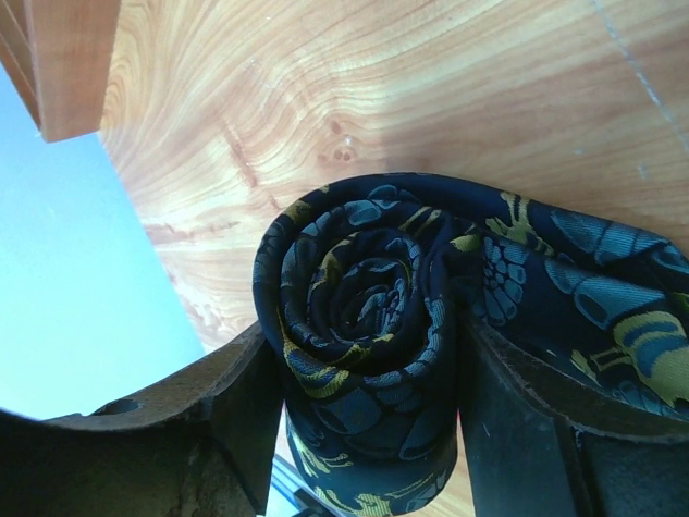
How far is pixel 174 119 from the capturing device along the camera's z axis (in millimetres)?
308

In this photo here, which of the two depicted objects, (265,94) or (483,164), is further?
(265,94)

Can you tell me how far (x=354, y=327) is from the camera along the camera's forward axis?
12.9 cm

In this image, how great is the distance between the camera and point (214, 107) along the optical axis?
0.252m

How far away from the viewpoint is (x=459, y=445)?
0.650 feet

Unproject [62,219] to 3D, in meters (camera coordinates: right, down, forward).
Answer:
(-0.313, -0.044, 0.544)

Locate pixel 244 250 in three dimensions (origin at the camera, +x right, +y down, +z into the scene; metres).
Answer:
(-0.064, -0.005, 0.311)

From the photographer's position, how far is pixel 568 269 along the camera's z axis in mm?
112

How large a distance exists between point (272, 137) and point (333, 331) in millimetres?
121

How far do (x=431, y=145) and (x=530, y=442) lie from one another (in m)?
0.094

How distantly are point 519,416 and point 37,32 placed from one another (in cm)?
33.6

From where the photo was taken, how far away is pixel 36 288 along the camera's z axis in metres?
0.532

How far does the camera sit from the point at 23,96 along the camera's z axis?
0.440m

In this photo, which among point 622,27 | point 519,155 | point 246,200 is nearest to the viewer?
point 622,27

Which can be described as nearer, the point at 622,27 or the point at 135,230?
the point at 622,27

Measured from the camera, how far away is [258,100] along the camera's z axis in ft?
0.699

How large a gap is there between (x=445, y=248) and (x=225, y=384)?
0.068 meters
